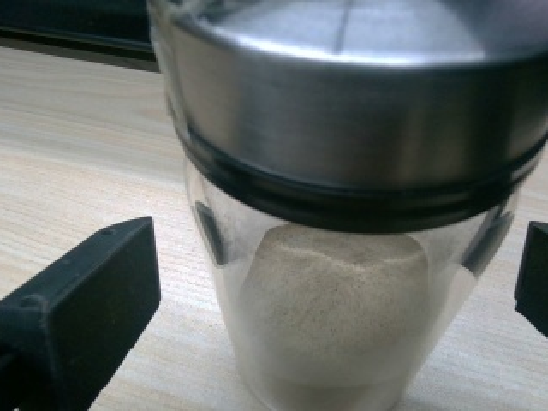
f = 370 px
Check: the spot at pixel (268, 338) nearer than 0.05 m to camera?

no

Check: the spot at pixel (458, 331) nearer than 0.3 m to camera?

yes

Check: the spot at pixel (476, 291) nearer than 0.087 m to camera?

no

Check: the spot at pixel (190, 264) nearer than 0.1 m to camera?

no

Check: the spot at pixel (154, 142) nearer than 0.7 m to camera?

yes

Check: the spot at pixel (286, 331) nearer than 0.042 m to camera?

no

